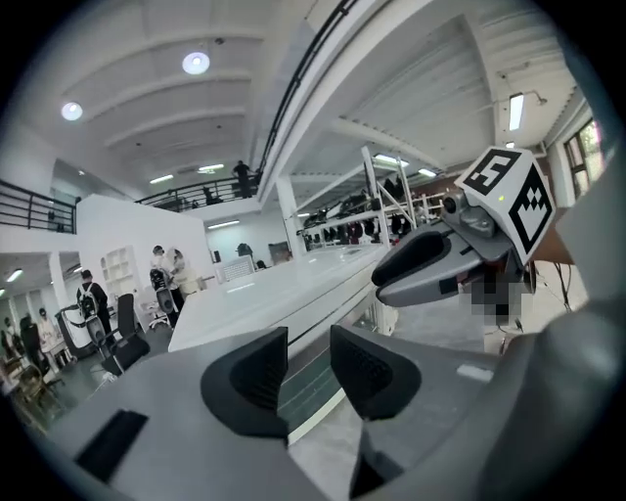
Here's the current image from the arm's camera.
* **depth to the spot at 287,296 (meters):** 0.176
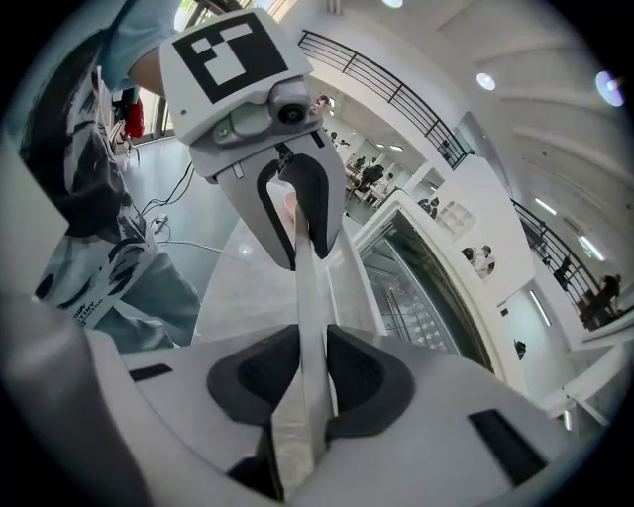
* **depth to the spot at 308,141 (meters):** 0.106
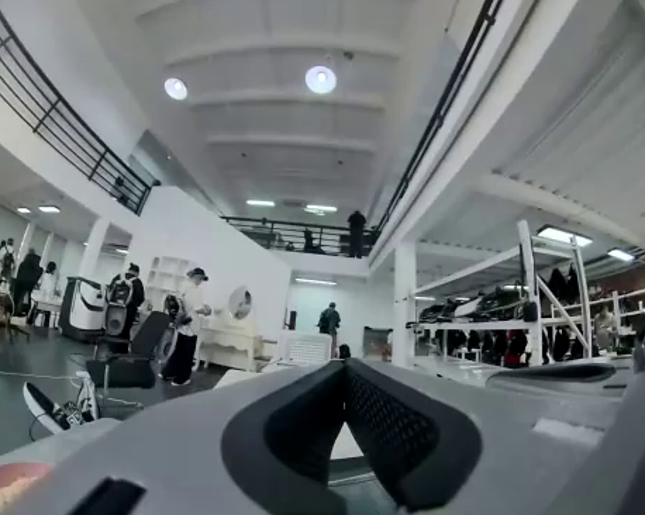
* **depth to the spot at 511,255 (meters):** 0.980
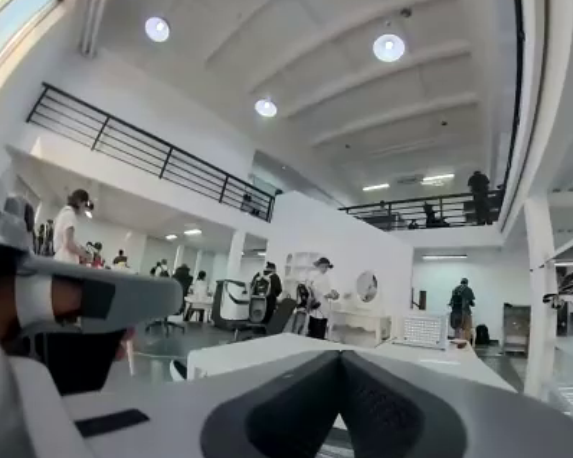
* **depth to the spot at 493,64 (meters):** 2.096
